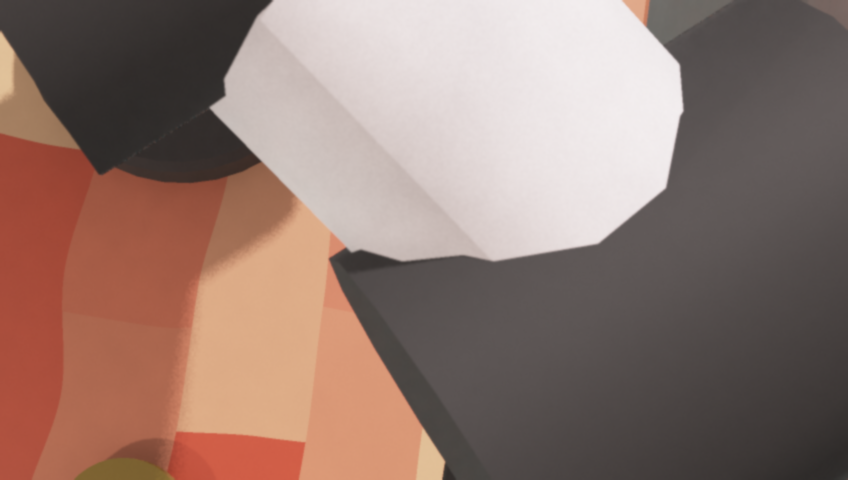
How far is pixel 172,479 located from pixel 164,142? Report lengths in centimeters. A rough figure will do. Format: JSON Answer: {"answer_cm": 15}
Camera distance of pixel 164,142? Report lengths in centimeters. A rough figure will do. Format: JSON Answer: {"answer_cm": 76}
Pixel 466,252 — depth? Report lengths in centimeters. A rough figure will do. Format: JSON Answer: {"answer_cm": 35}
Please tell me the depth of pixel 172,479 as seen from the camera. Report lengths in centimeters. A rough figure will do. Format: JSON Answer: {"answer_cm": 76}
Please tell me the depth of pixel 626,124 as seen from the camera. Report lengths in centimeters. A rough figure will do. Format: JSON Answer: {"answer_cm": 35}
